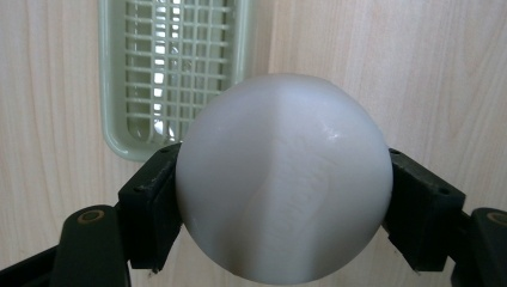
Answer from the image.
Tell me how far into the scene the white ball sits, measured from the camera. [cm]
7 centimetres.

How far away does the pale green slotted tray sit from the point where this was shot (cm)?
16 centimetres.

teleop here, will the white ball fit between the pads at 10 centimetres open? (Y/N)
Y.

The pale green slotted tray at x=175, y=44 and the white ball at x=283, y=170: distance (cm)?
13 centimetres.

